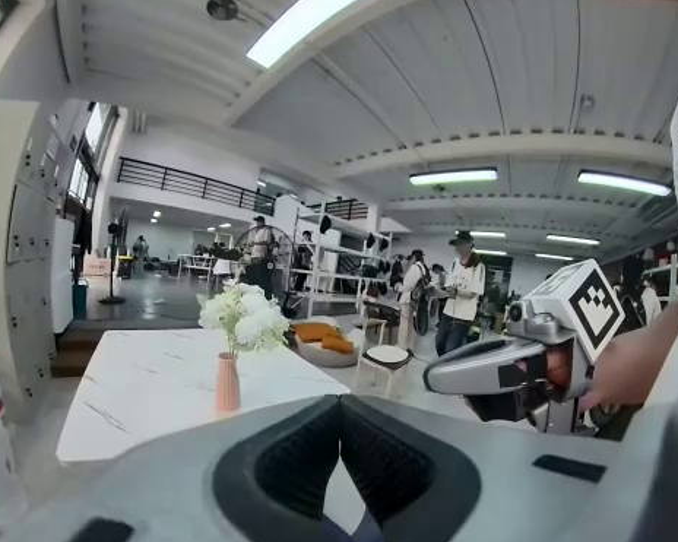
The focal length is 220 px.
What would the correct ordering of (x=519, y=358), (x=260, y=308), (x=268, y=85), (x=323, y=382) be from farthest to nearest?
(x=268, y=85)
(x=323, y=382)
(x=260, y=308)
(x=519, y=358)

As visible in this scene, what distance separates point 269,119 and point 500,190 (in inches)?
148.35

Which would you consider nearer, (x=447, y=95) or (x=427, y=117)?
(x=447, y=95)

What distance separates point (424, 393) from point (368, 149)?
3.196 metres

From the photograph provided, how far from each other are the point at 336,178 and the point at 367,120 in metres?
1.412

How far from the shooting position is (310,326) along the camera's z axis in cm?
261.7

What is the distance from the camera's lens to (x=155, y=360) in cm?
53.9

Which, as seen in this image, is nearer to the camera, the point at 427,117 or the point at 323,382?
the point at 323,382

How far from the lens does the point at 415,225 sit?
15.496 ft

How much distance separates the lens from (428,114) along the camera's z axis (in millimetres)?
2046

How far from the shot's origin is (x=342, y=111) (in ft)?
7.321

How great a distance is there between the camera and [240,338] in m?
0.318

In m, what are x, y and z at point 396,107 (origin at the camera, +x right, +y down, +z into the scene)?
(0.610, -1.739, 2.032)

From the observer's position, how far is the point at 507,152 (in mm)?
2014

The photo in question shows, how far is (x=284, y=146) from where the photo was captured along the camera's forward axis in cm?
297.5

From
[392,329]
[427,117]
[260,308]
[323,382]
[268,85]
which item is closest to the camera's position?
[260,308]

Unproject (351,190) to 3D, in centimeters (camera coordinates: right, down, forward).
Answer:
(23.1, -149.1, 398.6)

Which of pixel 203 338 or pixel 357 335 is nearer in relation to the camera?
pixel 203 338

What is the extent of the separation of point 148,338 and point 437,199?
4.672 metres

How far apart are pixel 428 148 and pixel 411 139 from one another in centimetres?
25.3

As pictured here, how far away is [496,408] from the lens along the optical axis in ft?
0.491

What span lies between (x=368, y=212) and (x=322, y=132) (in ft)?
7.010

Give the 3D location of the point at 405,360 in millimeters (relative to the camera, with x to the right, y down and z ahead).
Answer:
(558, 738, 1711)
